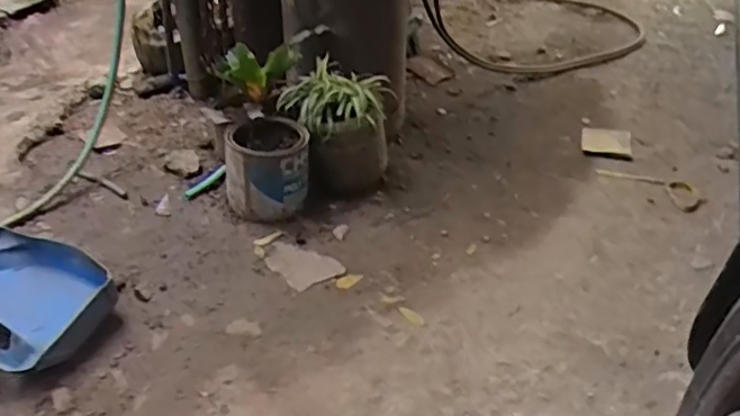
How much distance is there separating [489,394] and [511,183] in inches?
22.83

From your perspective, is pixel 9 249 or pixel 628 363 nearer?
pixel 628 363

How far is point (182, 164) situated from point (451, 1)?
1577 mm

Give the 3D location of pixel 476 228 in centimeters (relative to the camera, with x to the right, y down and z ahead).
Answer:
(20.8, 4.1, 125.1)

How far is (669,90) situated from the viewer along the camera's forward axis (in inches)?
71.24

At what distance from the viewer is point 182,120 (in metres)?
1.49

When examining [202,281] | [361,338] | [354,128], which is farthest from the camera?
[354,128]

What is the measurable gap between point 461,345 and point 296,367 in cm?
24.6

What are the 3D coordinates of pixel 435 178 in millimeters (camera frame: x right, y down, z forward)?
(143, -65, 1391)

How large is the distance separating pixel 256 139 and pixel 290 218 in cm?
16.3

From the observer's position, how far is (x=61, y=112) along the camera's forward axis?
1530 mm

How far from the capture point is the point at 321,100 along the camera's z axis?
119.0 cm

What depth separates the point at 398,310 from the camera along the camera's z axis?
3.423 ft

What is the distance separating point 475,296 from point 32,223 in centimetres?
81.3

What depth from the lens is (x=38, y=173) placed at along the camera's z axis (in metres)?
1.35

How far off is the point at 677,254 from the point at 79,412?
102.9 centimetres

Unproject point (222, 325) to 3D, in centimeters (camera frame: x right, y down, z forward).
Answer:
(-23.0, 18.3, 99.6)

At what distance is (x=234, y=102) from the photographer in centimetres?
145.1

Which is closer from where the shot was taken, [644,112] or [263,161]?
[263,161]

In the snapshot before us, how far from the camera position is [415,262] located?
1.16 metres

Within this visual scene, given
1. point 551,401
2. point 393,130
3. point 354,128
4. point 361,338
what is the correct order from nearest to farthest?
point 551,401 < point 361,338 < point 354,128 < point 393,130

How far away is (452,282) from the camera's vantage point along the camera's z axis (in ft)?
3.72

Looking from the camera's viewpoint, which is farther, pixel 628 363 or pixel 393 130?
pixel 393 130
